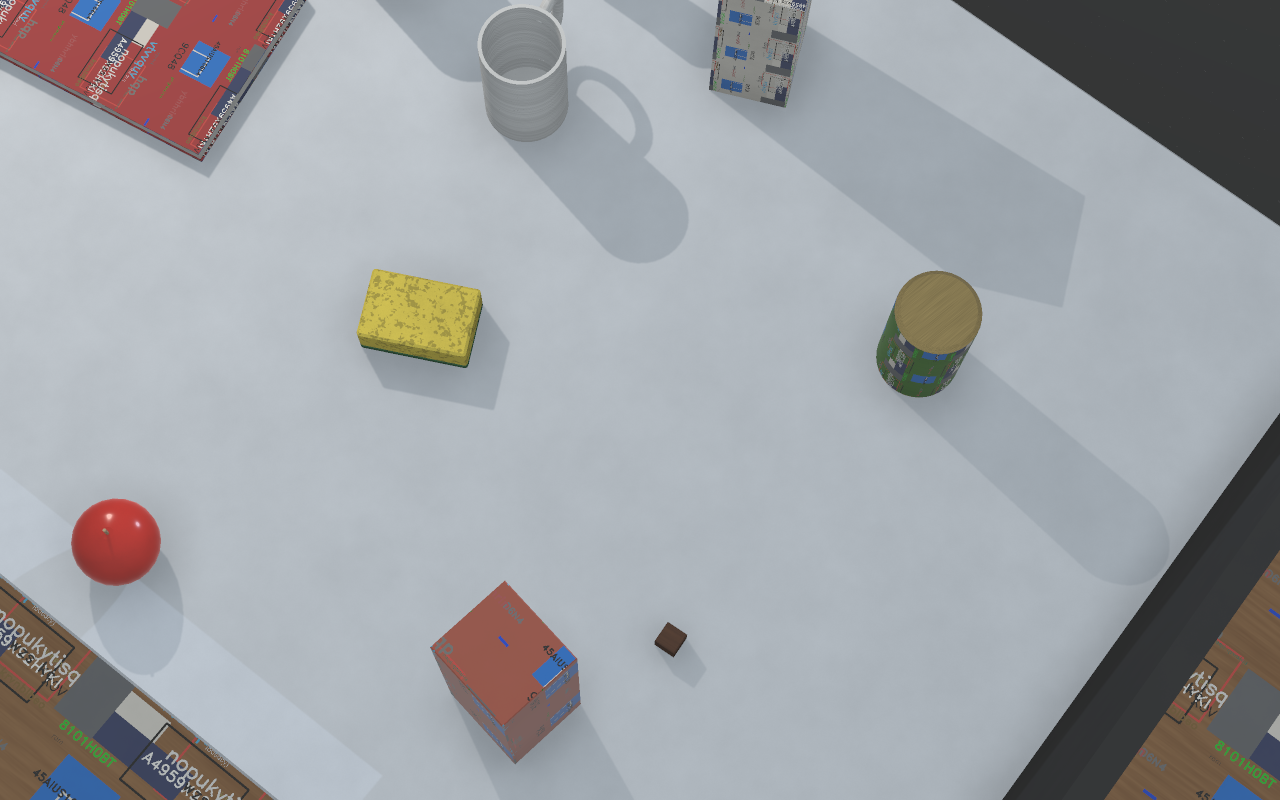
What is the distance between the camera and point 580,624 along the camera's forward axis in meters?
1.652

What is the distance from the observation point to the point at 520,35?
1.724 m

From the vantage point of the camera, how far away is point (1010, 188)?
176.1cm

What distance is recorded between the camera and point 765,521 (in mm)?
1678

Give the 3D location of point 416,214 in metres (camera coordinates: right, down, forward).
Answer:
(-0.182, -0.151, 1.746)

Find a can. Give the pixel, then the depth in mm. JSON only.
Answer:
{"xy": [928, 333], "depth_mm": 1595}

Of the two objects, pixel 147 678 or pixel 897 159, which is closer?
pixel 147 678

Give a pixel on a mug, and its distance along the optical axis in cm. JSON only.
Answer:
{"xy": [525, 57], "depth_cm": 176.3}

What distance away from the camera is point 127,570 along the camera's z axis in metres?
1.611

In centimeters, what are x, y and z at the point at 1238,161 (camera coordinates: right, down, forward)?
(55.3, -22.0, 197.6)

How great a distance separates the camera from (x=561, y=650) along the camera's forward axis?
1.437m

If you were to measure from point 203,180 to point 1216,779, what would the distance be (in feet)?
3.980

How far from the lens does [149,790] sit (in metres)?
2.206

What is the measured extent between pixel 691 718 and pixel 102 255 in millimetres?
604

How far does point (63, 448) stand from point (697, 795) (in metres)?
0.566

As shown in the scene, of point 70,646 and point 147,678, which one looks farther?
point 70,646

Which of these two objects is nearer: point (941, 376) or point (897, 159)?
point (941, 376)

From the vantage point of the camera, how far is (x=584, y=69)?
178.5cm

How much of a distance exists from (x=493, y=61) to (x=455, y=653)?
1.769 ft
